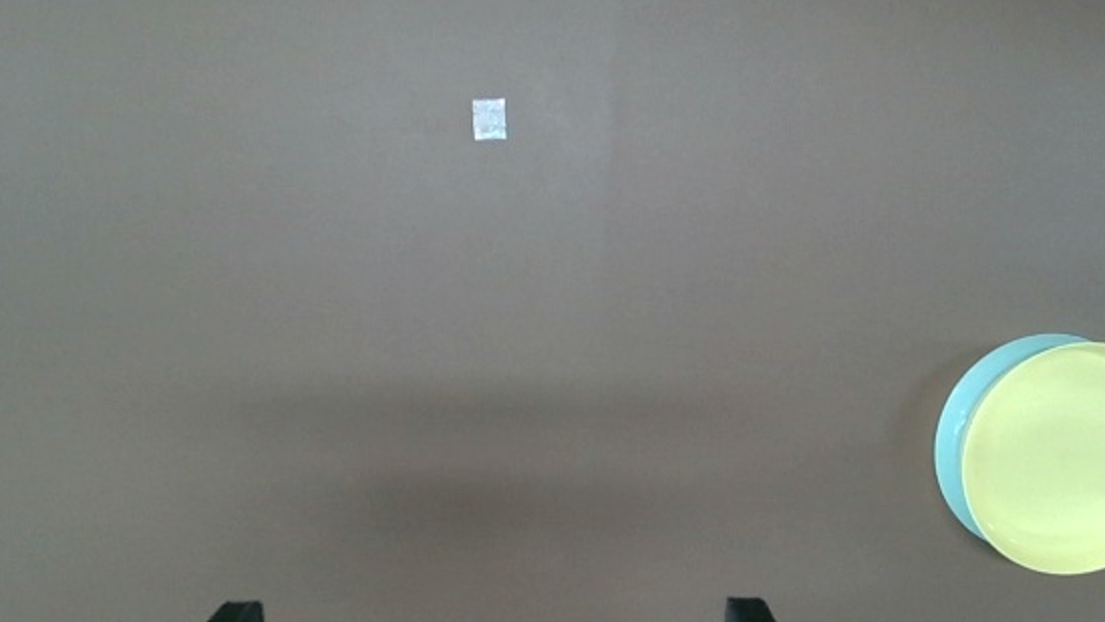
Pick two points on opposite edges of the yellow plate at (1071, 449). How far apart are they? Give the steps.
Real size ~ 18.2 cm
Edge pixels: (1071, 345), (1071, 572)
Apparent size = 572 - 345 = 227 px
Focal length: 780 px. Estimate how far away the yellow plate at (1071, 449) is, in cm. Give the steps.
Distance from the camera = focal length * real size / apparent size = 780 * 18.2 / 227 = 62.5 cm
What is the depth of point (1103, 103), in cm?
59.5
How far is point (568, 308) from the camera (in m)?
0.596
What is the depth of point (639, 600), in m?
0.626
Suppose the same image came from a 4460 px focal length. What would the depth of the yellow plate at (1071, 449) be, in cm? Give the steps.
Distance from the camera = focal length * real size / apparent size = 4460 * 18.2 / 227 = 357.6 cm
